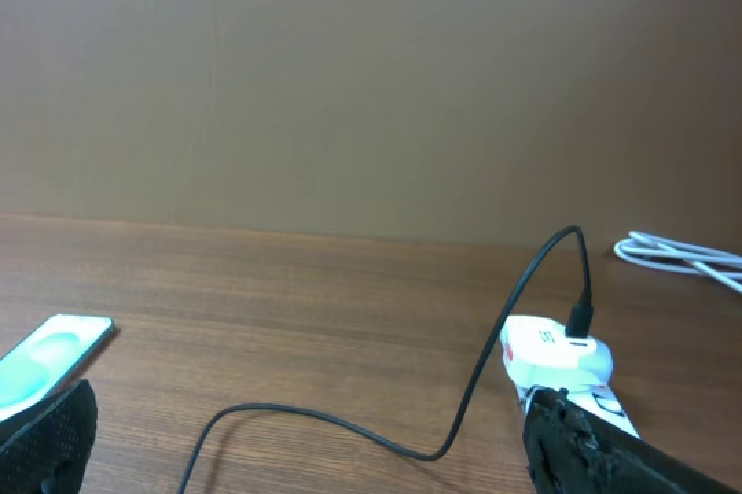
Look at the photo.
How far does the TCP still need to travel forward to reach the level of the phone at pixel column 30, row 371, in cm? 21.5 cm
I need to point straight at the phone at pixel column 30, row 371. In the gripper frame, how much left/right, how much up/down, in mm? 233 mm to the left, then 174 mm down
